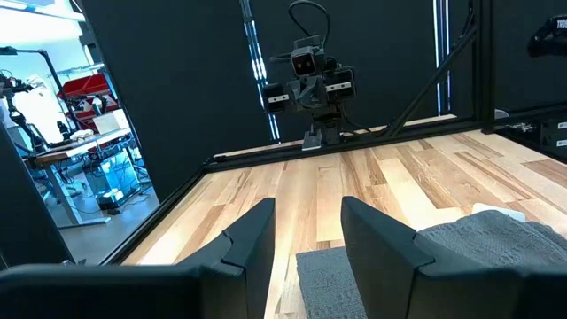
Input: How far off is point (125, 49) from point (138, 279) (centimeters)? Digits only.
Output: 180
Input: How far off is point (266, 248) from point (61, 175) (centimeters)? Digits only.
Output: 393
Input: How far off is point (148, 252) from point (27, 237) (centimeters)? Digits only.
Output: 240
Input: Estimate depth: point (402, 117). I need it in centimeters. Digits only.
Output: 70
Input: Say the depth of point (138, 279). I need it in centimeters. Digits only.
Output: 3
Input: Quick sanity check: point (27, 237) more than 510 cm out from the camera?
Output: no
